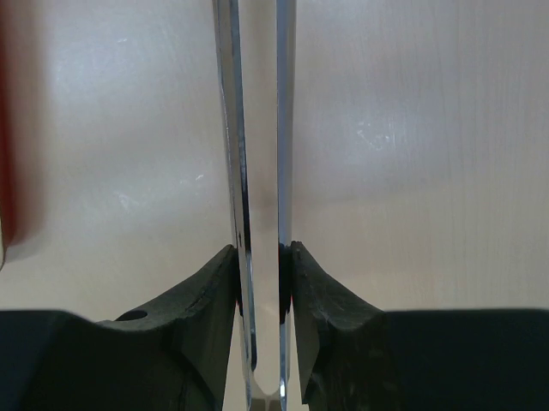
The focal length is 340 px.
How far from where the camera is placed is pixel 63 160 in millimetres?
157

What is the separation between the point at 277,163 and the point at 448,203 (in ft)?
0.304

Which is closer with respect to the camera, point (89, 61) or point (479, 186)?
point (89, 61)

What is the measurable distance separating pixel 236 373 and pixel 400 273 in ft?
0.418

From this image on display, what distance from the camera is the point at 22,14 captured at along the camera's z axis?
129 millimetres

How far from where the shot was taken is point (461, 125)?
0.155m

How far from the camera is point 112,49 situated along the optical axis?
0.446 ft

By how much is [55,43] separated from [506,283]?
262 mm

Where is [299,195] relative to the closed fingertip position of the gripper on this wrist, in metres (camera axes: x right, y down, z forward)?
(0.017, -0.025, 0.020)

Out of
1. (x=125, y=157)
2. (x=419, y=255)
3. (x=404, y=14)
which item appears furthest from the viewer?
(x=419, y=255)

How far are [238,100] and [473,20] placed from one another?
10.1 cm

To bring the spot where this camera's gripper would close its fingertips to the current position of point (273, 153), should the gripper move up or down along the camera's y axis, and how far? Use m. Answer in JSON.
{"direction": "up", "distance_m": 0.043}

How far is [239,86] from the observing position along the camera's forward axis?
14.3cm

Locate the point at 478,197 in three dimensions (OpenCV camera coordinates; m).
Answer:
(0.104, -0.005, 0.173)

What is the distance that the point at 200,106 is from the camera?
148mm

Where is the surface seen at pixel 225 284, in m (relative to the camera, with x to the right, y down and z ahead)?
(-0.016, 0.025, 0.108)

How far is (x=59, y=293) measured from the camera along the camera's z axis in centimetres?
19.4

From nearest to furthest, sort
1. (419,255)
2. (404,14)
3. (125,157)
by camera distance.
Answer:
(404,14) → (125,157) → (419,255)

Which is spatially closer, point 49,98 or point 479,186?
point 49,98

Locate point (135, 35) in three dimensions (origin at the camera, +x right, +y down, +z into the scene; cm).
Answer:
(-5.6, -6.9, 13.4)

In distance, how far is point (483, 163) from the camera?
0.540ft

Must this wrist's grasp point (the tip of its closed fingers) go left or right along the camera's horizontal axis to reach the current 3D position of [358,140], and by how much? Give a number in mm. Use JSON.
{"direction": "right", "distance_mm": 44}

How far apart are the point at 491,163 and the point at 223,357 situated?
0.498 ft

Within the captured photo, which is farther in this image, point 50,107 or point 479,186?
point 479,186

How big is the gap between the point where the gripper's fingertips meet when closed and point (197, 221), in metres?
0.045

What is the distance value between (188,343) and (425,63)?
0.141 meters

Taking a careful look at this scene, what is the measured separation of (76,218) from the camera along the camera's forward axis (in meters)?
0.172
